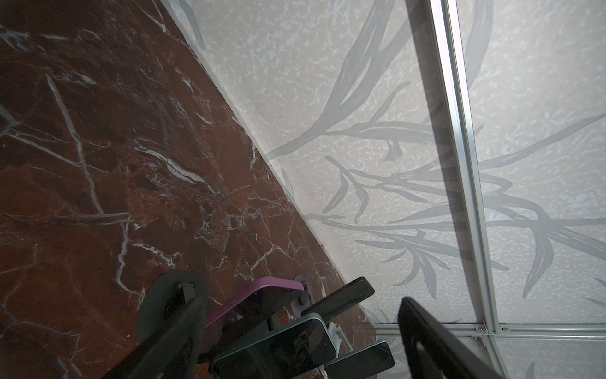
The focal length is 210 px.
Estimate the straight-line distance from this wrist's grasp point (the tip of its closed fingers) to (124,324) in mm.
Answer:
233

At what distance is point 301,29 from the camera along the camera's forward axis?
14.79 inches

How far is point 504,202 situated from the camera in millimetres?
474

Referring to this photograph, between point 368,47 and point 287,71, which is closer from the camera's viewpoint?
point 368,47

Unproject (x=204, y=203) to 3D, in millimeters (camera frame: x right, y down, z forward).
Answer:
(-153, 21, 334)

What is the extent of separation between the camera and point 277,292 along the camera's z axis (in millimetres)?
192

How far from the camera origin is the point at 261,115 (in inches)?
18.99

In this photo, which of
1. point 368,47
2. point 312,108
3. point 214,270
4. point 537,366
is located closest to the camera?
point 214,270

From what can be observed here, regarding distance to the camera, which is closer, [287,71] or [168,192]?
[168,192]

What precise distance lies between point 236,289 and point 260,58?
0.40 meters

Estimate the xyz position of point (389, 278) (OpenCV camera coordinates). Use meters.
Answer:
(0.293, 0.279, 0.712)

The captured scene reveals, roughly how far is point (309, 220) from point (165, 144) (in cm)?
42.5

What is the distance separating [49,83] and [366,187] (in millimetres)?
534

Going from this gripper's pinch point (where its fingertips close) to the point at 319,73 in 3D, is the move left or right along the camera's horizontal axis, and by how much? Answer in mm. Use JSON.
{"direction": "right", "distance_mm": 34}

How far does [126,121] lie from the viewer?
0.880 feet

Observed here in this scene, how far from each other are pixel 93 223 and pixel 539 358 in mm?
1092

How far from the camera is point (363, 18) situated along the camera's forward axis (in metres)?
0.35

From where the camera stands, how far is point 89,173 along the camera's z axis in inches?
8.83

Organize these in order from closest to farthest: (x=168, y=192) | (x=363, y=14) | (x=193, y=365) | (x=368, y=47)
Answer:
(x=193, y=365) < (x=168, y=192) < (x=363, y=14) < (x=368, y=47)

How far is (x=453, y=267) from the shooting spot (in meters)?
0.62

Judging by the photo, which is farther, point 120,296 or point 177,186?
point 177,186

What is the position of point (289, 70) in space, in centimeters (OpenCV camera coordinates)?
(-2.4, -21.8, 41.8)

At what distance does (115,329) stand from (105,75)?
0.892 ft

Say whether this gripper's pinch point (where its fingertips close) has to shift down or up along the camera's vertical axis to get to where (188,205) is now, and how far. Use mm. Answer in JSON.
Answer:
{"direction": "up", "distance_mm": 28}

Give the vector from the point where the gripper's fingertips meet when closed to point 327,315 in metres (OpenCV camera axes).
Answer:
(0.053, 0.191, 0.342)

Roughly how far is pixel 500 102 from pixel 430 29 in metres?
0.18

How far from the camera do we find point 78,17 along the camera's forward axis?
25.3cm
